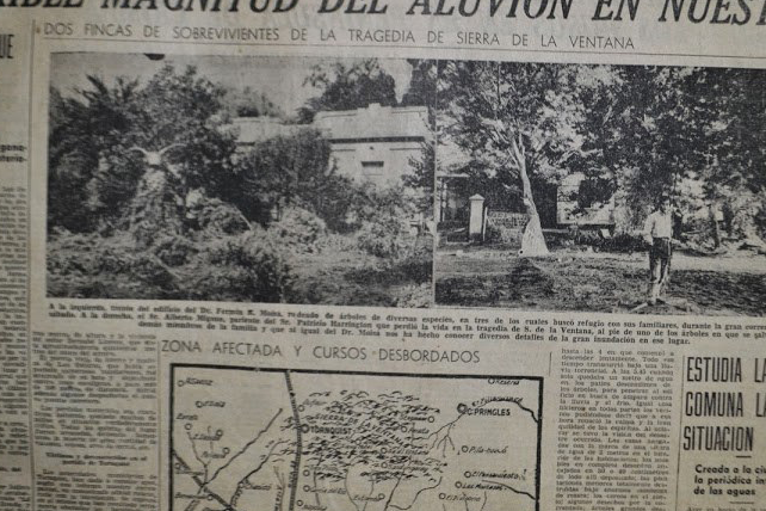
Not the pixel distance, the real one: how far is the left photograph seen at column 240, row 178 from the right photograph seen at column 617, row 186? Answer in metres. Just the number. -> 0.152
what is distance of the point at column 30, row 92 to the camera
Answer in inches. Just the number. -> 11.7
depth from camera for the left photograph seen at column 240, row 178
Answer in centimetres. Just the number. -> 29.5
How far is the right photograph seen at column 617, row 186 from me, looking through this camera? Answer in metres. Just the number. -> 0.295
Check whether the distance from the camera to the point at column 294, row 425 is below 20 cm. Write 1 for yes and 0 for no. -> 0
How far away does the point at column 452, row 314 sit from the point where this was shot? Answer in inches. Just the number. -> 11.7
